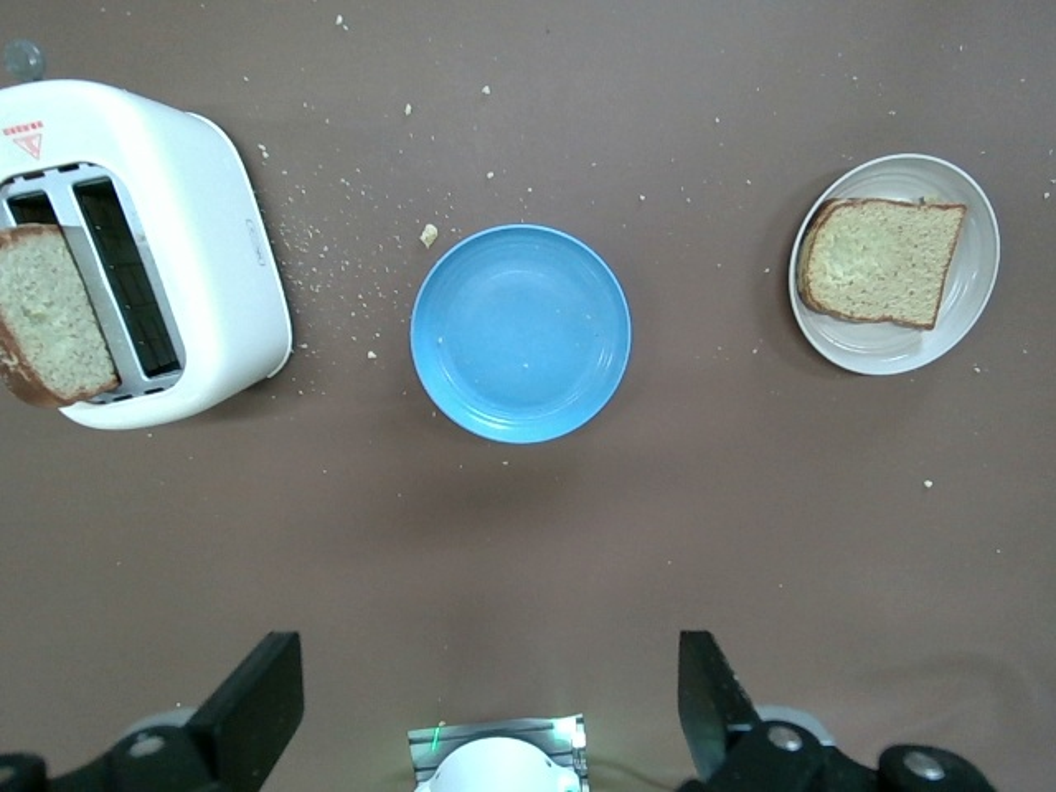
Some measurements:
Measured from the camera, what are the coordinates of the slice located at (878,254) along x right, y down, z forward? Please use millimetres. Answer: 312, -134, 574
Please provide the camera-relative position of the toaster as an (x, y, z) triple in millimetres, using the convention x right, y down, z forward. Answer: -246, -139, 395
